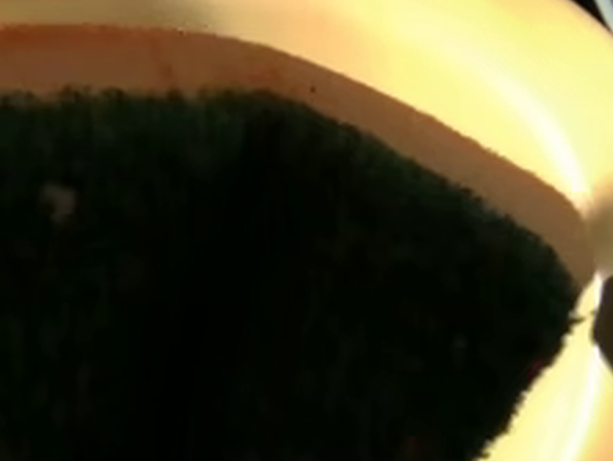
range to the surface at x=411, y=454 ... 2.7 in
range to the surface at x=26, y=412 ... 2.5 in
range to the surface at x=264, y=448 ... 2.7 in
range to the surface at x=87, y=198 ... 2.5 in
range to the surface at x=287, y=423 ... 2.7 in
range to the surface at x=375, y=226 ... 2.7 in
